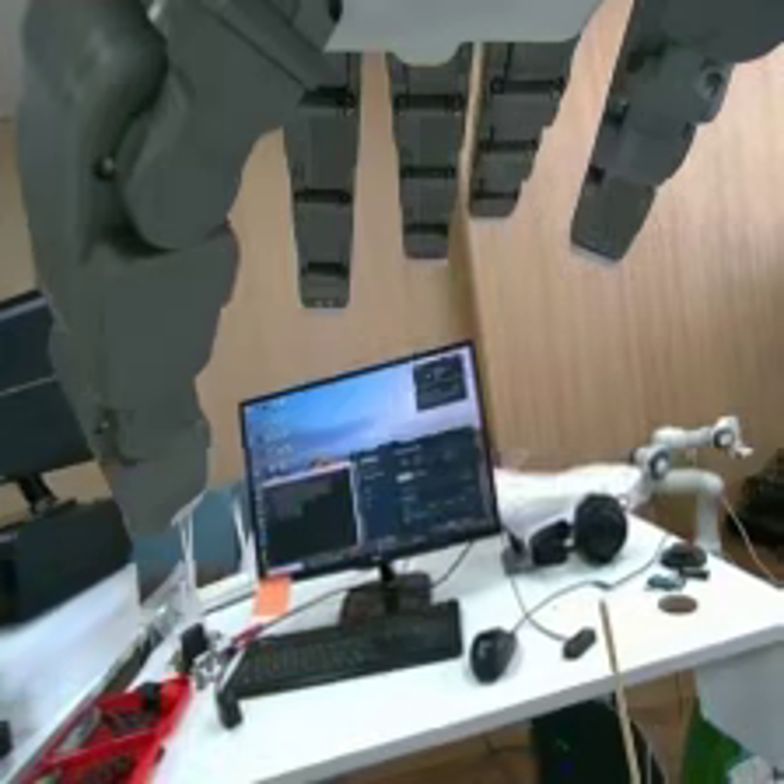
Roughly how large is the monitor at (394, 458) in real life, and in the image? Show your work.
Real size ≈ 52.7 cm
Opposite edges: (250, 483), (488, 443)
Size in the image = √((488 − 250)² + (483 − 443)²) = 241 px
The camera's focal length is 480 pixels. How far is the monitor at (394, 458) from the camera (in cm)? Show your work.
Distance = focal length × real size ÷ size in the image = 480 × 52.7 ÷ 241 = 105.0 cm
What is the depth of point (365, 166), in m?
2.643
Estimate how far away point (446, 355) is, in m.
1.045
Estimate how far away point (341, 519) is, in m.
1.036
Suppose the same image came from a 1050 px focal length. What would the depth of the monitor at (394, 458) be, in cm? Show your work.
Distance = focal length × real size ÷ size in the image = 1050 × 52.7 ÷ 241 = 229.6 cm
